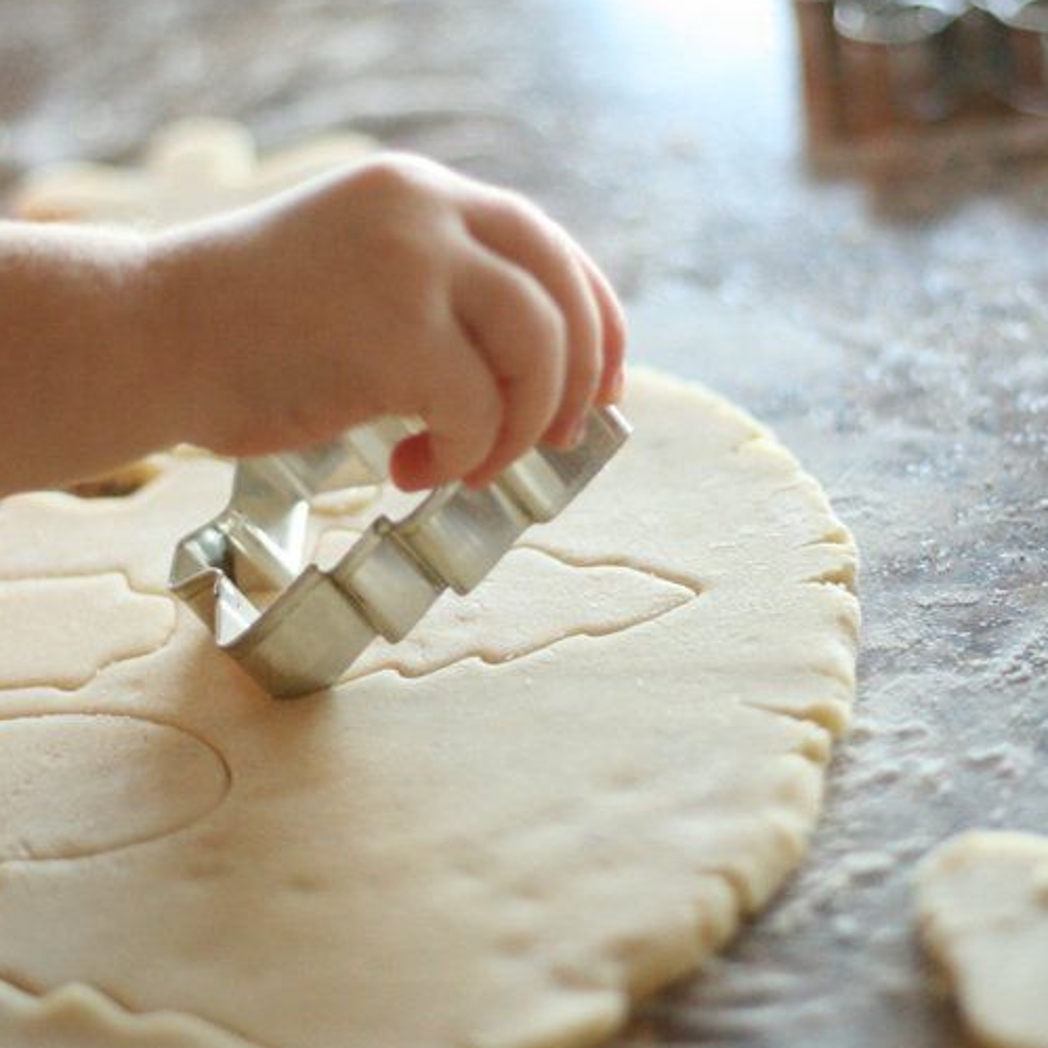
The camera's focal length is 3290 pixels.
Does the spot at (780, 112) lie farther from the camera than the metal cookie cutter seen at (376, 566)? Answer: Yes.
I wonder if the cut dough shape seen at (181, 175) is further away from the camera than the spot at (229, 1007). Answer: Yes.
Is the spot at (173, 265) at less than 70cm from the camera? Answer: Yes.
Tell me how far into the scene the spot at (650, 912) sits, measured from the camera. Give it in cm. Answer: 49
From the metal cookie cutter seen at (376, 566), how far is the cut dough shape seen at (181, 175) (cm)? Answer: 28
